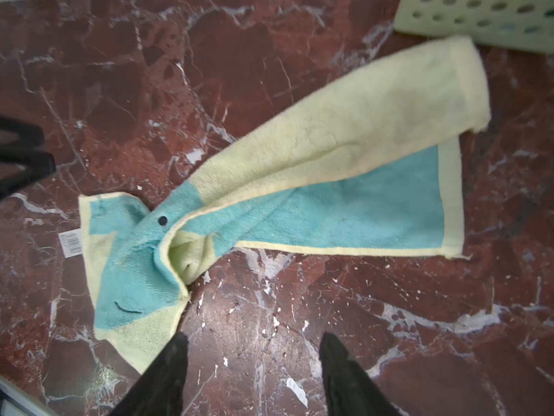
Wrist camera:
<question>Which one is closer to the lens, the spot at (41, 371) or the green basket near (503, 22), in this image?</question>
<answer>the green basket near (503, 22)</answer>
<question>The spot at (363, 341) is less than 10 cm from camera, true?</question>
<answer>no</answer>
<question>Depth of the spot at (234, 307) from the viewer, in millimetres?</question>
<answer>238 mm</answer>
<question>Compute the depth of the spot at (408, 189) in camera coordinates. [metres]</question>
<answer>0.221 m</answer>
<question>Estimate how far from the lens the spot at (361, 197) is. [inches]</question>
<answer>8.9 in</answer>
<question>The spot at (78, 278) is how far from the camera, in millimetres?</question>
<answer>270 mm</answer>
